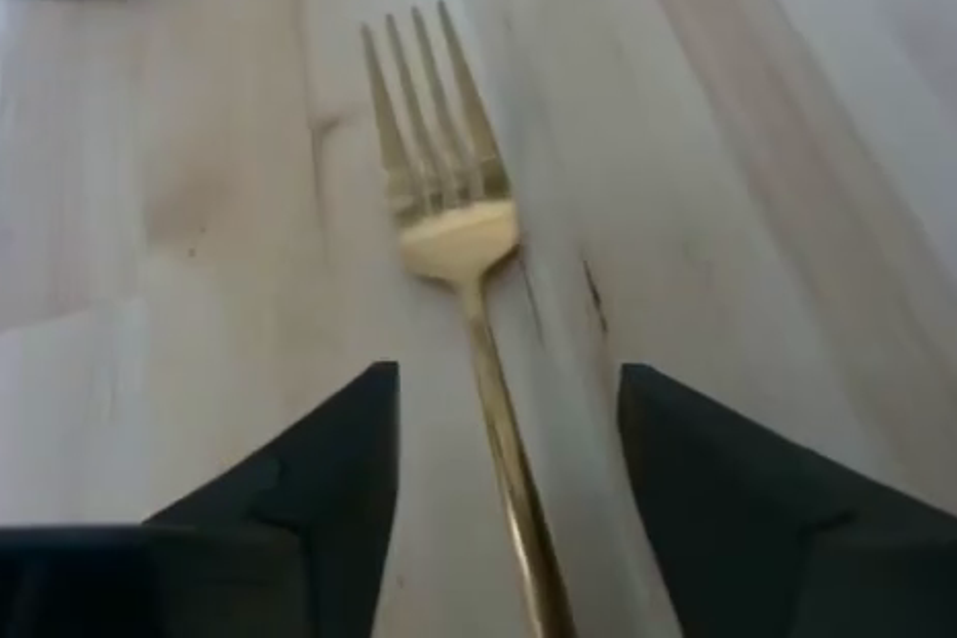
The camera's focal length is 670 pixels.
Query: What's the range from the camera to the gold fork? No need to be exact. Say it as you would aloud.
Result: one hundred forty-four millimetres
Query: Robot, how far up or down in your own frame do you need to shift to line up with the gold fork? No need to be exact. Say it as you would aloud.
Result: up by twenty-one millimetres
Query: From the jaws, how far left or right is the gold fork? No need to be exact. Say it as you would aloud.
Result: left by ten millimetres
